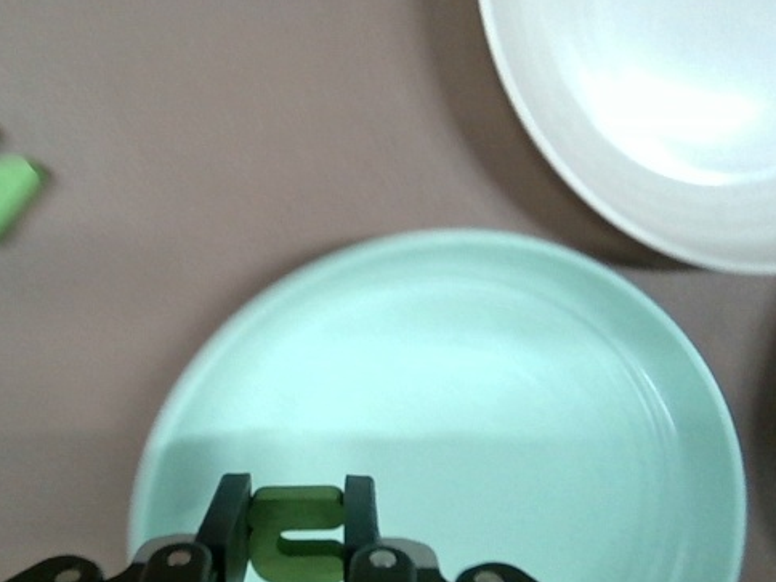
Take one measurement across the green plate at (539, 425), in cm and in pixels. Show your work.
Physical span ≈ 19.7 cm
Opposite edges: (193, 362), (743, 487)
Apparent span = √((743 - 193)² + (487 - 362)²) = 564 px
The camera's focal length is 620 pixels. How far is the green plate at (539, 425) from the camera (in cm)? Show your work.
Distance = focal length × physical span / apparent span = 620 × 19.7 / 564 = 21.7 cm
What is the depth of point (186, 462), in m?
0.201
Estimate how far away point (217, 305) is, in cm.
21.6
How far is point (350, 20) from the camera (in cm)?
21.1
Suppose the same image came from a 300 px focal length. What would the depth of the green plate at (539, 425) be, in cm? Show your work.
Distance = focal length × physical span / apparent span = 300 × 19.7 / 564 = 10.5 cm
